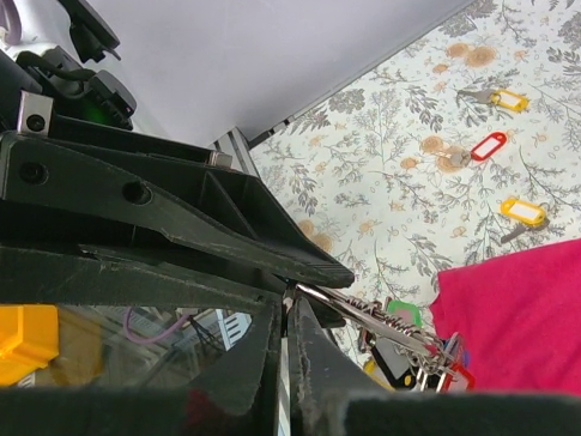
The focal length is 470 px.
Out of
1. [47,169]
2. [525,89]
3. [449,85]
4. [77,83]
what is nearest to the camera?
[47,169]

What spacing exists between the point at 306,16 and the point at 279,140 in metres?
0.20

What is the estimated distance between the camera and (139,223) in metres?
0.15

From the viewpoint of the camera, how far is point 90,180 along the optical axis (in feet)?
0.49

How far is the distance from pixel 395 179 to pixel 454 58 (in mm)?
220

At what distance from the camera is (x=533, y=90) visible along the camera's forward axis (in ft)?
1.96

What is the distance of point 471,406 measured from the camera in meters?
0.03

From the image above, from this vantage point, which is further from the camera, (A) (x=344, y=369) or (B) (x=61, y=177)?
(B) (x=61, y=177)

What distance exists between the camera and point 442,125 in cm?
63.2

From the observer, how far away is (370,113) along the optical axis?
707mm

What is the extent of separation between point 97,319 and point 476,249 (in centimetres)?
56.9

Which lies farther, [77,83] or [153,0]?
[153,0]

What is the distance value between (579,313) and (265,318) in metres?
0.40

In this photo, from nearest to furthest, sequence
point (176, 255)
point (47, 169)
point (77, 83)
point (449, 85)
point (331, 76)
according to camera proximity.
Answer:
point (47, 169), point (176, 255), point (77, 83), point (449, 85), point (331, 76)

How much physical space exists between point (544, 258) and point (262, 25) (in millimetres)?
524

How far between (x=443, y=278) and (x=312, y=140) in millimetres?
330

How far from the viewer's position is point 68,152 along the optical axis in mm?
149

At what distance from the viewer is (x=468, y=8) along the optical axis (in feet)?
2.41

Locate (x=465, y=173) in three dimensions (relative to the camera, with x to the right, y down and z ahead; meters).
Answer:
(0.212, -0.054, 0.574)

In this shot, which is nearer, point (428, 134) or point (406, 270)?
point (406, 270)

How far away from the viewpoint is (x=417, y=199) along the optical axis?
0.58 m

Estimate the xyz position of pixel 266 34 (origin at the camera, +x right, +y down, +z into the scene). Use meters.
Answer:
(-0.037, -0.285, 0.747)

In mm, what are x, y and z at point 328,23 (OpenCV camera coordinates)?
(61, -309, 765)
